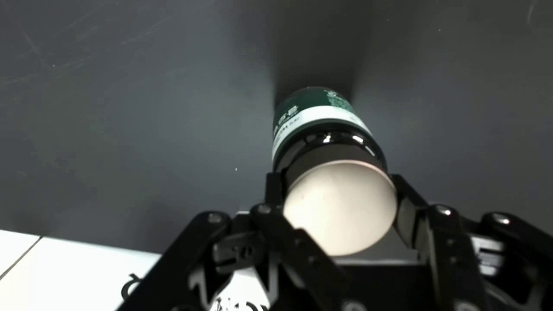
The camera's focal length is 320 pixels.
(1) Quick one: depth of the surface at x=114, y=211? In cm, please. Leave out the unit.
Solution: 32.4
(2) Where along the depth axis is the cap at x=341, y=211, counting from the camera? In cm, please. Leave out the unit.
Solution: 15.5
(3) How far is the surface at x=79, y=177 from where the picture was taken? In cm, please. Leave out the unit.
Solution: 30.4
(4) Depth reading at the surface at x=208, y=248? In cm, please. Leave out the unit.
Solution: 10.0
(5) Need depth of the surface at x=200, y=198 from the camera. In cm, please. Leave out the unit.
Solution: 31.6
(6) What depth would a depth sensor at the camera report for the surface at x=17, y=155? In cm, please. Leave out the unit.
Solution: 29.3
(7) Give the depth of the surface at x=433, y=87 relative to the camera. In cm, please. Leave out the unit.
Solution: 25.9
